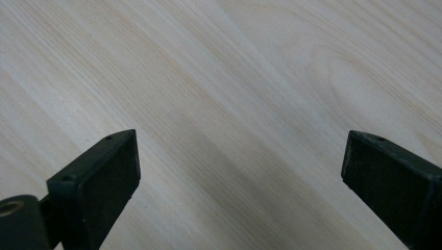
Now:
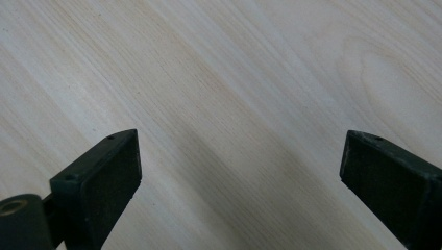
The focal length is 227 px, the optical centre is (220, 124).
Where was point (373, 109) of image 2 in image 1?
[342, 108]
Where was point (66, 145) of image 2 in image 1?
[61, 156]
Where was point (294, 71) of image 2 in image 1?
[269, 78]
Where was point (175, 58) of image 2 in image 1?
[161, 71]
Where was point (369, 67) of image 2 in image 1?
[335, 71]
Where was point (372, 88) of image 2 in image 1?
[339, 89]
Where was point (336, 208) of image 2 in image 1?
[314, 201]
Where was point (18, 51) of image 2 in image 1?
[14, 71]
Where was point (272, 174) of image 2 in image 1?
[254, 172]
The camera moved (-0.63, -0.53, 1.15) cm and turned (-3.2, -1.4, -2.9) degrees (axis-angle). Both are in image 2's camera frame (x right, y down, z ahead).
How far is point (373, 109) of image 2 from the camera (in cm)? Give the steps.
Same point in image 1: (342, 108)
Lens distortion: small
With the camera's turn undone = (342, 108) rotated by (3.2, 1.4, 2.9) degrees = (351, 101)
Parallax in x = 351 - 373 = -22 px
Pixels from centre = 351 - 220 = 131 px
Depth = (focal length × move right - pixels from centre × move ahead) / parallax = (227 × (-0.63) - 131 × 1.15) / (-22) = (-143.01 - 150.65) / (-22) = -293.66 / (-22) = 13.3 cm
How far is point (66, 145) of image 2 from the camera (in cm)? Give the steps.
Same point in image 1: (61, 156)
Lens distortion: small
With the camera's turn undone = (61, 156) rotated by (3.2, 1.4, 2.9) degrees = (69, 135)
Parallax in y = 135 - 145 = -10 px
Pixels from centre = 135 - 124 = 11 px
Depth = (focal length × move down - pixels from centre × move ahead) / parallax = (227 × (-0.53) - 11 × 1.15) / (-10) = (-120.31 - 12.65) / (-10) = -132.96 / (-10) = 13.3 cm
